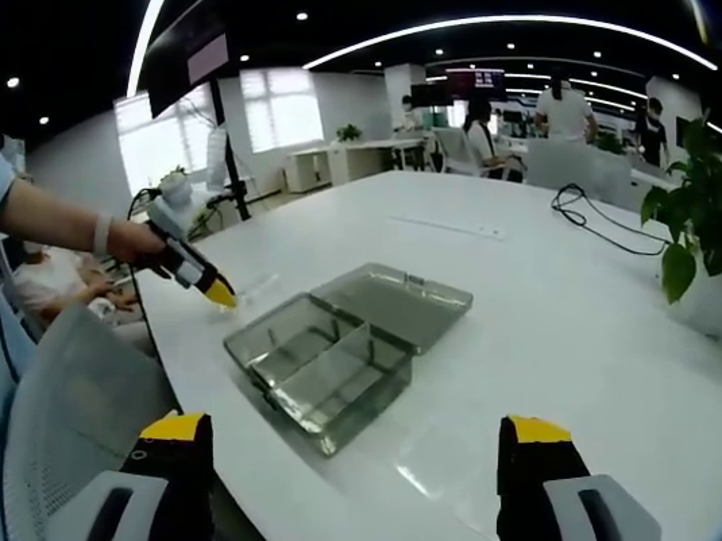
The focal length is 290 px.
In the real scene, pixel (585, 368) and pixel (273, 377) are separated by 33 centimetres, point to point.
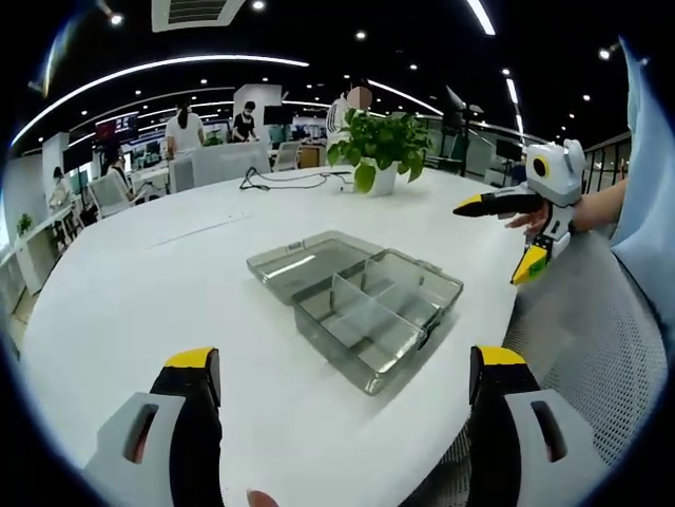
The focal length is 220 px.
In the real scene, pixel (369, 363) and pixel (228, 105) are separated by 633 centimetres, point to point.
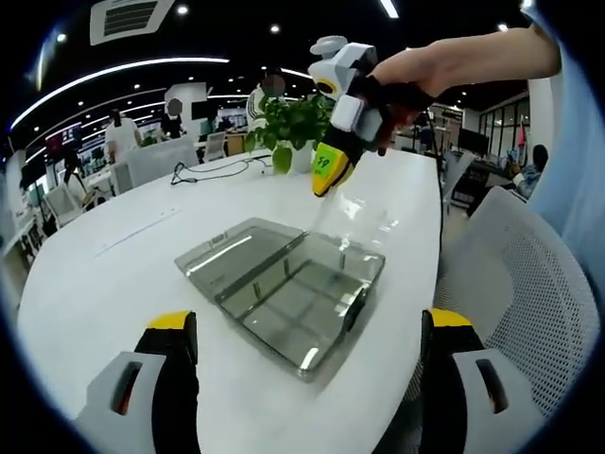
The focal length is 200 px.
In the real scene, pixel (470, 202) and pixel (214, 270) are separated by 323 centimetres, point to point.
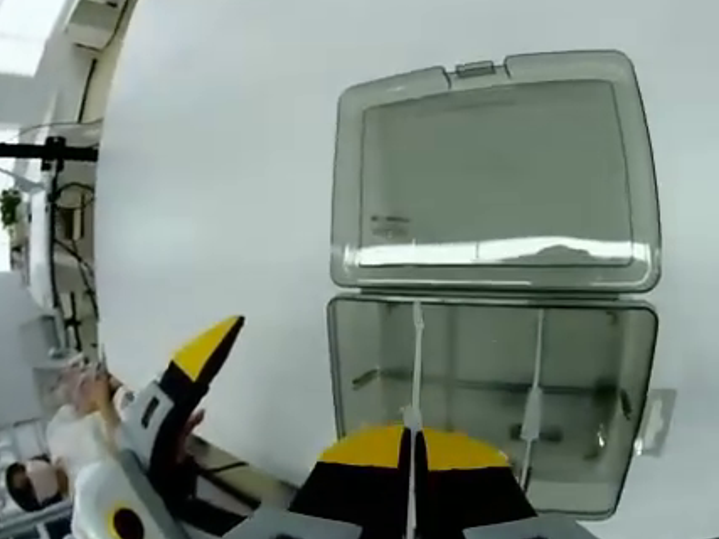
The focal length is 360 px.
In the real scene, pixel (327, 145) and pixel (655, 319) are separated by 22 centimetres, point to point.
